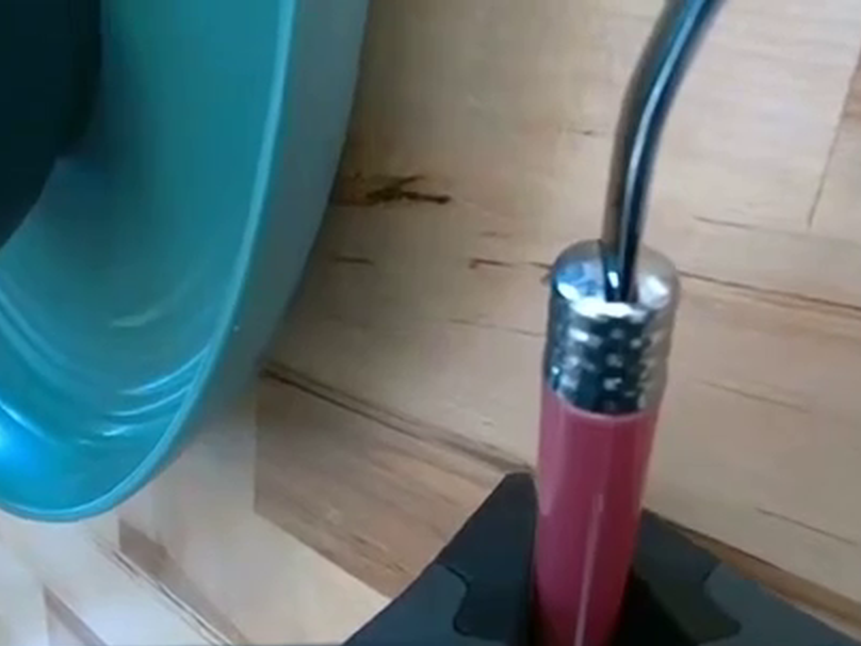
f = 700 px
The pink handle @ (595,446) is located 2.0 inches from the end effector's fingertips.
